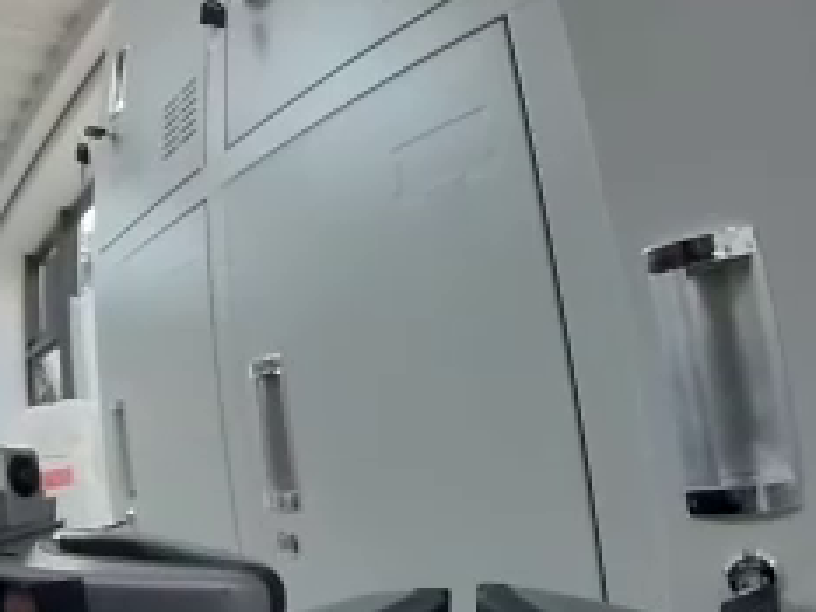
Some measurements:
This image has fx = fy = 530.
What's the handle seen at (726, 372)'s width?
43 mm.

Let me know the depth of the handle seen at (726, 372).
186 mm.

